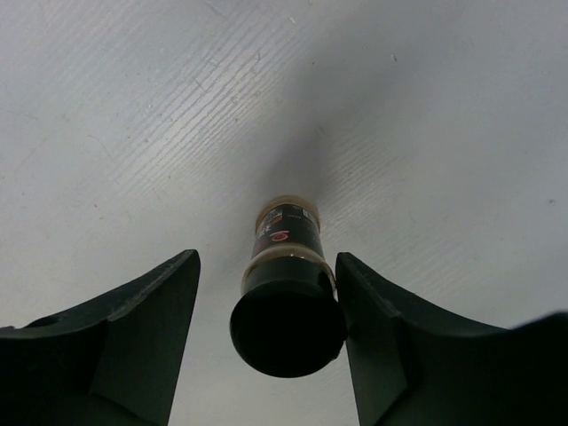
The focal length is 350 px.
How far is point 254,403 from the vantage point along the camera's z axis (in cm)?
26.8

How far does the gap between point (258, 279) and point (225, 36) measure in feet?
0.424

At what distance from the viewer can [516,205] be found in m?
0.208

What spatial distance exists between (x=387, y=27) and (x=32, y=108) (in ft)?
0.646

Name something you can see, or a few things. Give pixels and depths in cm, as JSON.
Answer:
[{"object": "white table", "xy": [426, 133], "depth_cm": 19.3}, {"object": "short dark black-lidded jar", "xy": [286, 311], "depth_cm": 11.5}]

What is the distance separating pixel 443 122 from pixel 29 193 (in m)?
0.247

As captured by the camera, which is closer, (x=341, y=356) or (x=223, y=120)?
(x=223, y=120)

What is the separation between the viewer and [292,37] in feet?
0.581

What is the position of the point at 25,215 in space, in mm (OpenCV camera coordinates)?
(-159, -2, 214)

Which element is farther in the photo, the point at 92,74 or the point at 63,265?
the point at 63,265

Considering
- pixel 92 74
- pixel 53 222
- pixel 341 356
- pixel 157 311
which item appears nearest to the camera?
pixel 157 311

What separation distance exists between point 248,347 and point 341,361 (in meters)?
0.157

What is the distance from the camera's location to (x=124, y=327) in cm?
8.1

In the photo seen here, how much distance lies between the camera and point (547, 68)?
0.593 feet

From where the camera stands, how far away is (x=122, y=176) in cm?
20.4

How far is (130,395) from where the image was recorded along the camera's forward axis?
0.084m

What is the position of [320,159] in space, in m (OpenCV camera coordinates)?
(0.023, -0.034, 0.199)

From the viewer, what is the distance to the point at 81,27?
17.7cm
